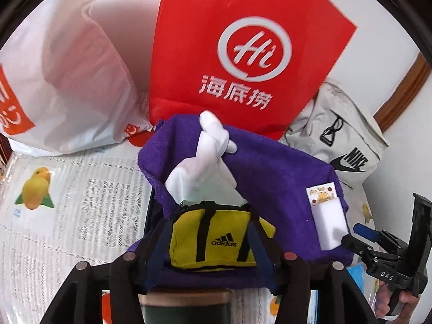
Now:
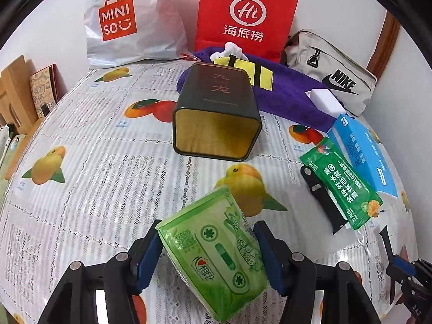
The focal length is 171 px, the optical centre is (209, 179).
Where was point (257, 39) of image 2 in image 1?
[258, 105]
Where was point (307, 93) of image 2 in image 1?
[309, 191]
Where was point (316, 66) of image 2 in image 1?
[330, 143]
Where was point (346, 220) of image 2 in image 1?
out of view
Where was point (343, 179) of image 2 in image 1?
out of view
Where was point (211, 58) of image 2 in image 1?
[169, 186]
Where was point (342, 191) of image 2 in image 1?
out of view
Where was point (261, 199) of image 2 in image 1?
out of view
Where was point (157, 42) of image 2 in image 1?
[77, 130]
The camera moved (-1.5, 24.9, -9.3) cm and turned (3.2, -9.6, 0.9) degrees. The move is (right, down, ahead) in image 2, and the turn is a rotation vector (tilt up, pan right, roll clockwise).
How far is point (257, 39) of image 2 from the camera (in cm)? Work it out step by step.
In image 1: (258, 105)
Lens distortion: too large to triangulate
Depth by eye ≈ 29.9 cm
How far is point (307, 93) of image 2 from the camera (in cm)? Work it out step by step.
In image 1: (309, 191)
Lens distortion: too large to triangulate
Depth by eye ≈ 33.4 cm
